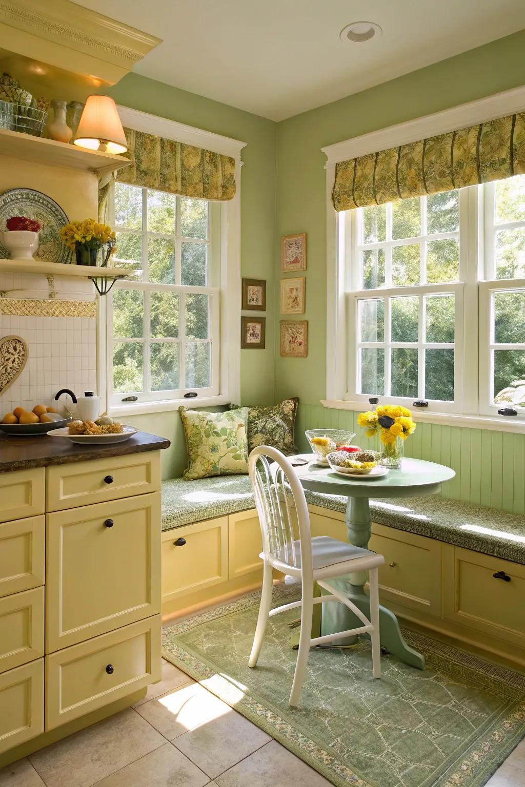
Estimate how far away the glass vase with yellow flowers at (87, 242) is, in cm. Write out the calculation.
Opposite edges: (60, 237), (116, 238)
True span ≈ 24.6 cm
Span in pixels = √((116 − 60)² + (238 − 237)²) = 56 px
Focal length ≈ 580 px
Depth = focal length × true span ÷ span in pixels = 580 × 24.6 ÷ 56 = 254.8 cm
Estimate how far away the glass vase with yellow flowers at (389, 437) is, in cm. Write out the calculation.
Opposite edges: (389, 405), (389, 468)
True span ≈ 29.7 cm
Span in pixels = 468 − 405 = 63 px
Depth = focal length × true span ÷ span in pixels = 580 × 29.7 ÷ 63 = 273.4 cm
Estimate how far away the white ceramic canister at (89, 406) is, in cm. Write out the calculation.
Opposite edges: (88, 391), (88, 421)
True span ≈ 12.5 cm
Span in pixels = 421 − 391 = 30 px
Depth = focal length × true span ÷ span in pixels = 580 × 12.5 ÷ 30 = 241.7 cm
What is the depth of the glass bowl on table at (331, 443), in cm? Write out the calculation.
Opposite edges: (305, 435), (355, 435)
True span ≈ 24.4 cm
Span in pixels = 355 − 305 = 50 px
Depth = focal length × true span ÷ span in pixels = 580 × 24.4 ÷ 50 = 283.0 cm
